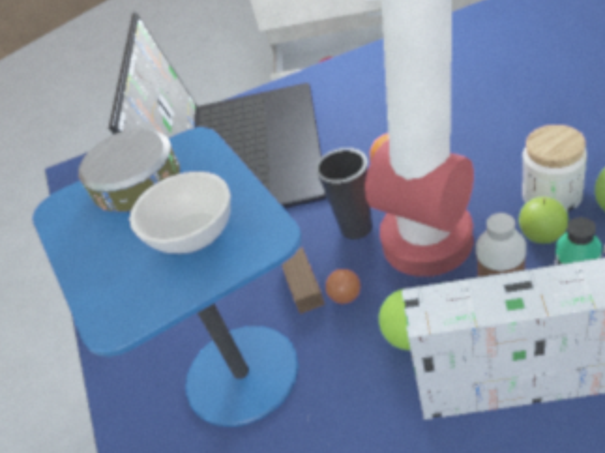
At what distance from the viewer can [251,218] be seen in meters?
0.583

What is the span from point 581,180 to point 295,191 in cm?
40.0

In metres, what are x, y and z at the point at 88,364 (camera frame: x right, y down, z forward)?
(-0.262, 0.171, 0.850)

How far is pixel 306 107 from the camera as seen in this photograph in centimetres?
112.2

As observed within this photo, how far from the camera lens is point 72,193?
0.666 meters

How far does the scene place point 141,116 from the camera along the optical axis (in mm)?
947

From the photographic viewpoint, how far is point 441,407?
2.192 ft

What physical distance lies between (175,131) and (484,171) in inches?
18.56

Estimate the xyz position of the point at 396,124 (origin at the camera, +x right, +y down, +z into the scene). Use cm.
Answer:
(10.2, -11.1, 71.8)

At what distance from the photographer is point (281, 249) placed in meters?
0.548

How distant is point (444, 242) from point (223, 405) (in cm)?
32.6

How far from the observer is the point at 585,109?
980 millimetres

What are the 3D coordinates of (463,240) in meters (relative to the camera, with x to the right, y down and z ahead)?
(0.200, 0.017, 0.804)

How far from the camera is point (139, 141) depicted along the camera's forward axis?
2.102 feet

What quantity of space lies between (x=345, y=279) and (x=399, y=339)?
113 millimetres

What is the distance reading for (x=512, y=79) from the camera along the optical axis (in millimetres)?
1074

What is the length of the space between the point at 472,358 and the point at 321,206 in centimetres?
40.6
